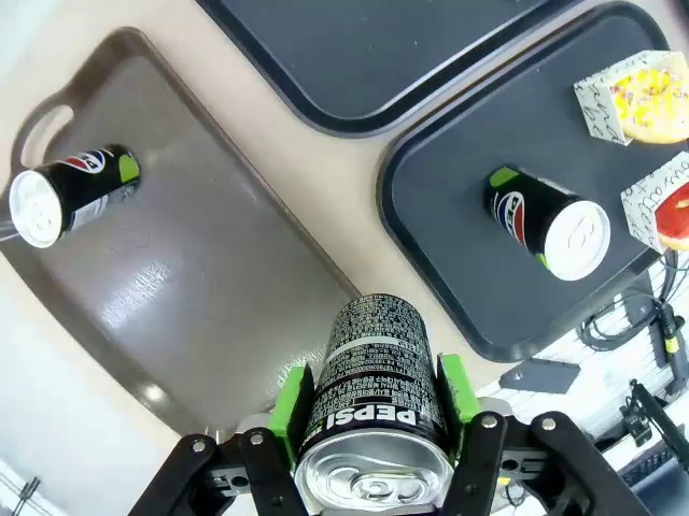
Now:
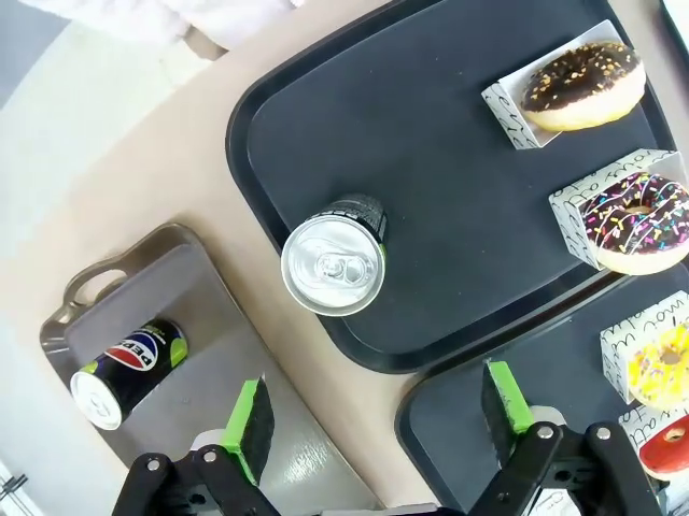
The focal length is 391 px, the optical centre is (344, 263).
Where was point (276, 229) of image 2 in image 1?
[219, 12]
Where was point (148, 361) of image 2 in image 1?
[93, 165]
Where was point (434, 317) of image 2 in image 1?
[395, 71]
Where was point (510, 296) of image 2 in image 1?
[469, 42]
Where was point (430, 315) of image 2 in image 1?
[390, 70]
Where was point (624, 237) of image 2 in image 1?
out of view
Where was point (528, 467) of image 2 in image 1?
on the gripper
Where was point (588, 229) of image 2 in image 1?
out of view
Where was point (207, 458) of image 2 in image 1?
on the gripper
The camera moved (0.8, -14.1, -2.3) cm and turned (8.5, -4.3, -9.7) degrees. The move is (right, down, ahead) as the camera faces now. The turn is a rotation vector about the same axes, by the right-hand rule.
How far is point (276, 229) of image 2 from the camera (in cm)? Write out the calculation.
Match in image 1: (219, 12)
Lens distortion: too large to triangulate
Depth ≈ 30.6 cm
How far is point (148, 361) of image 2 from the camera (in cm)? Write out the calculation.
Match in image 1: (93, 165)
Lens distortion: too large to triangulate
Depth ≈ 28.3 cm
